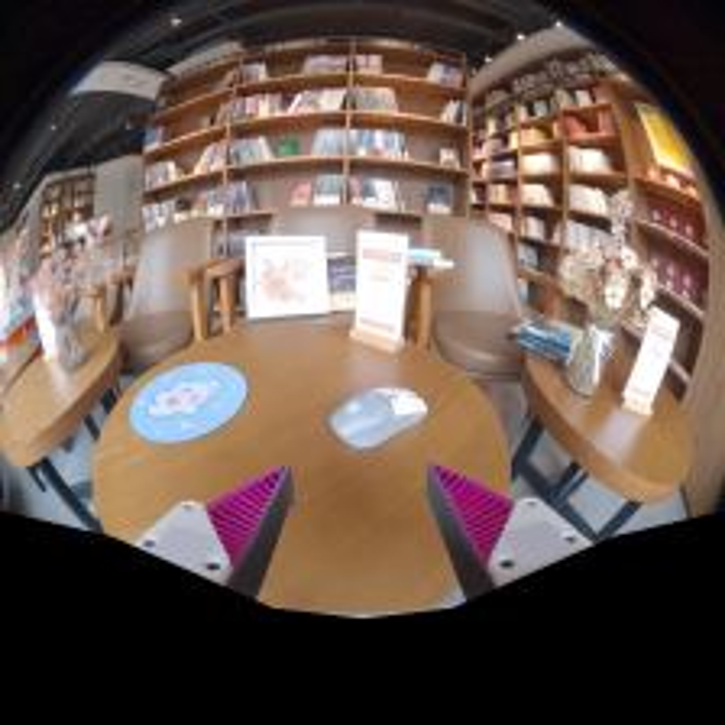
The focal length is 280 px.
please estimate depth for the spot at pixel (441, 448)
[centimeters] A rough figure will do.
32 cm
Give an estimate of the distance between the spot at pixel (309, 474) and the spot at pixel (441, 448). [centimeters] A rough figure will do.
16 cm
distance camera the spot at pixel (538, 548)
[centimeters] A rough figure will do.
6 cm
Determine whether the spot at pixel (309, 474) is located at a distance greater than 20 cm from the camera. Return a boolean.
True
